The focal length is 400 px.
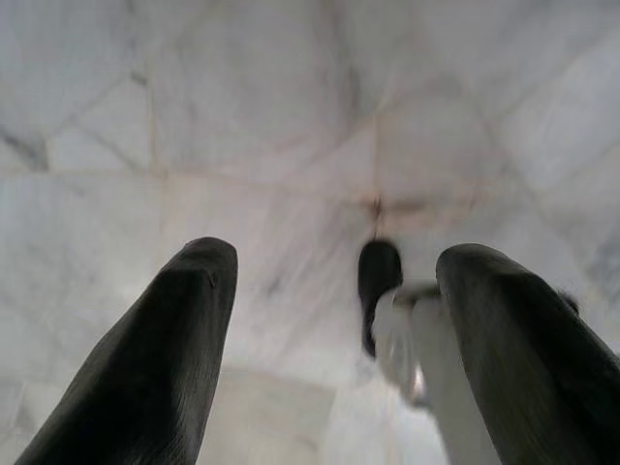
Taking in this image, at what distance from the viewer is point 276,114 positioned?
638 mm

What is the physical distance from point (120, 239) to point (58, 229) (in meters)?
0.114

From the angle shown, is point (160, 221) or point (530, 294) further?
point (160, 221)

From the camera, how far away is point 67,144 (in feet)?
2.184

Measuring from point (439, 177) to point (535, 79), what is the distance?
214mm

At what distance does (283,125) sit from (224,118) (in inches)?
3.90

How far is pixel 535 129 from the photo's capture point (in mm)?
615

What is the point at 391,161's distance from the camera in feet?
2.062

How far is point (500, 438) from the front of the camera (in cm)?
7.1

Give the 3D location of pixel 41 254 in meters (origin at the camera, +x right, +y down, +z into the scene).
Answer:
(-0.473, 0.038, 0.675)

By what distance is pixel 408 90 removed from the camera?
24.50 inches

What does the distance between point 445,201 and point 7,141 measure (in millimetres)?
751

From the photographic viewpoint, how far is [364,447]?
64.6cm

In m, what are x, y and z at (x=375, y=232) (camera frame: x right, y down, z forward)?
(0.100, 0.000, 0.634)

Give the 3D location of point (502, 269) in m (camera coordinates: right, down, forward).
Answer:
(0.038, 0.008, 0.079)

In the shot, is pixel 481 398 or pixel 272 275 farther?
pixel 272 275

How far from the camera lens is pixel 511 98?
2.017ft

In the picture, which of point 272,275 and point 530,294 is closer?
point 530,294

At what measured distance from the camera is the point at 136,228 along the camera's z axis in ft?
2.162

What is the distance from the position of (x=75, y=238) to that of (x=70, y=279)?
7.1cm

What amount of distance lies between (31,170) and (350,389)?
659 millimetres
